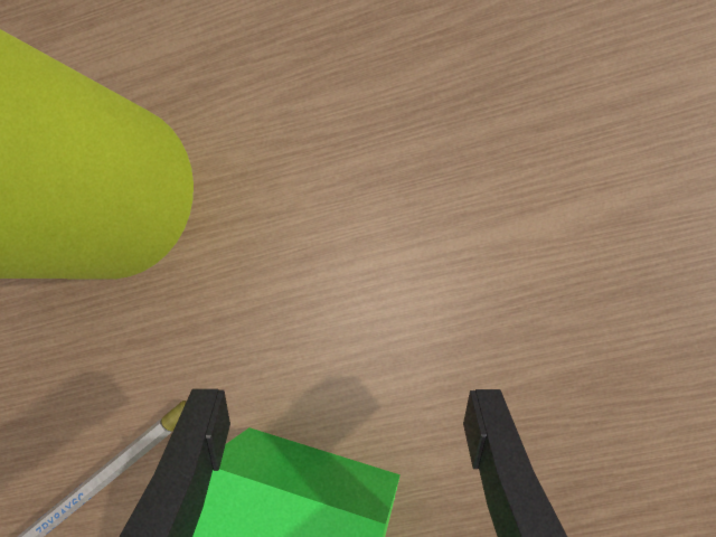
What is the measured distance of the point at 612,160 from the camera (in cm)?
17.8

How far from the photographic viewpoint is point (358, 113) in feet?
0.65

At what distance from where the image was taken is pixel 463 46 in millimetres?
190

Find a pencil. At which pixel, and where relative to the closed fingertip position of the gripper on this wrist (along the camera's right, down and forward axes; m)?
(105, 474), offset (-0.097, 0.041, 0.056)

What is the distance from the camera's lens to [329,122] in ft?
0.65

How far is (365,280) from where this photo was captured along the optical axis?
19.5 centimetres

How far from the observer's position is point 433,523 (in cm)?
18.7

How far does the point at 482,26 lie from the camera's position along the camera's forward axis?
0.618ft

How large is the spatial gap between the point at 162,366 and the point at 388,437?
0.10 metres

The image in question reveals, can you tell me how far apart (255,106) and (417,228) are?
82 millimetres

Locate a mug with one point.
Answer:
[22,166]

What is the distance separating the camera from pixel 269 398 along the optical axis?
0.659 feet

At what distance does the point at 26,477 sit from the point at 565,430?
0.22 m

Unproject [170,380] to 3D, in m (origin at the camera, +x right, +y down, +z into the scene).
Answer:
(-0.076, 0.045, 0.209)

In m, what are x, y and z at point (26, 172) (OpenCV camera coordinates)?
(-0.083, -0.024, 0.131)

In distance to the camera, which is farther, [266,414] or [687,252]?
[266,414]

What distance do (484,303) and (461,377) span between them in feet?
0.09
